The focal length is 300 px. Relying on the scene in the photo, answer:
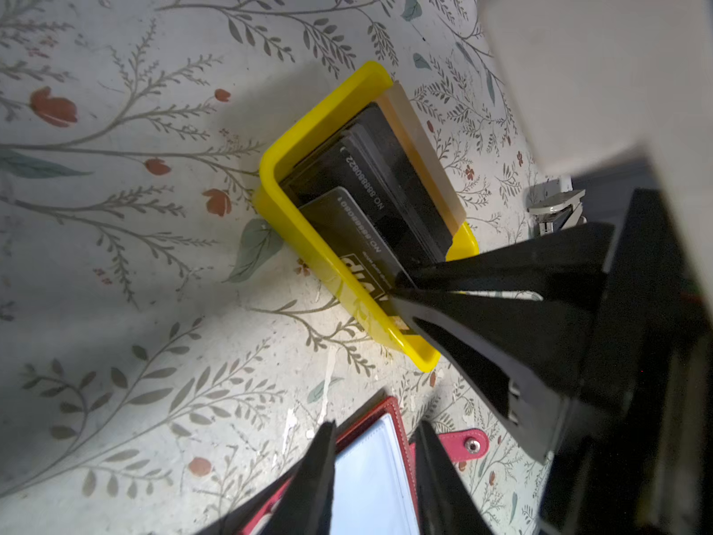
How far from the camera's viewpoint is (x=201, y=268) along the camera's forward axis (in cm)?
13.2

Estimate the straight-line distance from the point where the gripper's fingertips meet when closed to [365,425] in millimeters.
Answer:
90

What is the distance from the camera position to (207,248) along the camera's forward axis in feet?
0.438

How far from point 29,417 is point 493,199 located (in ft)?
1.111

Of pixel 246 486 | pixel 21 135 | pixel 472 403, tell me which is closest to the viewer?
pixel 21 135

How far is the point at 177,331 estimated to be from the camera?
0.125 meters

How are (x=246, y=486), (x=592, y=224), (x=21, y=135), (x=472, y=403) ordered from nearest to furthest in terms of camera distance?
1. (x=592, y=224)
2. (x=21, y=135)
3. (x=246, y=486)
4. (x=472, y=403)

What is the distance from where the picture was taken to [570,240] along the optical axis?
0.268 ft

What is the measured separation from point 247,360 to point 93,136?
0.099 m

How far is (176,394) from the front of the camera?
0.406 feet

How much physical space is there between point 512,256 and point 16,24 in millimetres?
173

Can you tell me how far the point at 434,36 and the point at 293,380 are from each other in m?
0.277

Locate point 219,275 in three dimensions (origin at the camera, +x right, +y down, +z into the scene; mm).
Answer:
(-60, 3, 136)

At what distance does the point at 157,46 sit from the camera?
127 millimetres

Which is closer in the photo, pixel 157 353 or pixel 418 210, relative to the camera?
pixel 157 353

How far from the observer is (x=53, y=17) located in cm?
10.8

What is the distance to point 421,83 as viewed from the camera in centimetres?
23.8

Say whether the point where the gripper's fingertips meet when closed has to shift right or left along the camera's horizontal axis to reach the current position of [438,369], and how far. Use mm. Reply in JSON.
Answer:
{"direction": "right", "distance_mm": 59}

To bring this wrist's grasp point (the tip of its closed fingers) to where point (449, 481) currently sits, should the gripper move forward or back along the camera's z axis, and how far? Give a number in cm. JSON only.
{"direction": "back", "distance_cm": 2.7}

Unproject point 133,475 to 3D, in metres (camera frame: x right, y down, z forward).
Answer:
(-0.081, 0.071, 0.114)

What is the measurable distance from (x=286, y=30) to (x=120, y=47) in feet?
0.264

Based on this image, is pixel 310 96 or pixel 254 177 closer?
pixel 254 177

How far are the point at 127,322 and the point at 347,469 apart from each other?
12.4 cm

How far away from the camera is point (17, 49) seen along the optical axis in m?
0.102

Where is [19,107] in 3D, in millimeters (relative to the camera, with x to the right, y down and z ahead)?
(-107, -48, 102)

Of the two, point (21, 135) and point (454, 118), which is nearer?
point (21, 135)

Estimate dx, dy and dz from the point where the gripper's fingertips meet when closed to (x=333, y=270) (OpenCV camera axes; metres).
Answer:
(-0.015, -0.049, 0.036)
